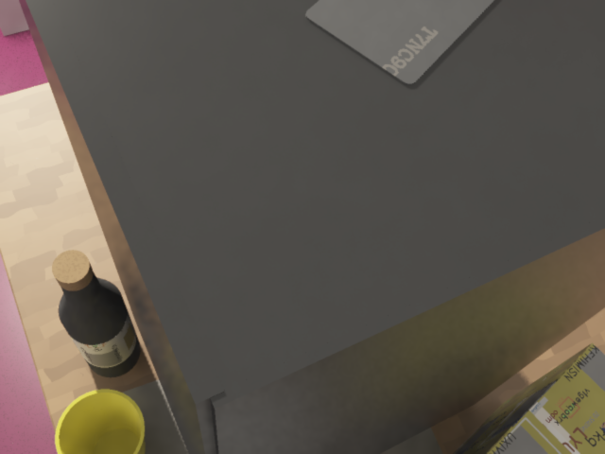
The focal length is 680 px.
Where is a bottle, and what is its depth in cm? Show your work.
Position in the image: (95, 316)
Edge pixels: (66, 330), (121, 295)
Apparent size = √((121 − 66)² + (330 − 295)²) = 65 px
Actual size ≈ 5.8 cm
Depth = focal length × actual size ÷ apparent size = 680 × 5.8 ÷ 65 = 60.7 cm
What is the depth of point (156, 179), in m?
0.236
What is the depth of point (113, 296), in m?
0.632
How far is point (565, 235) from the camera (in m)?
0.240
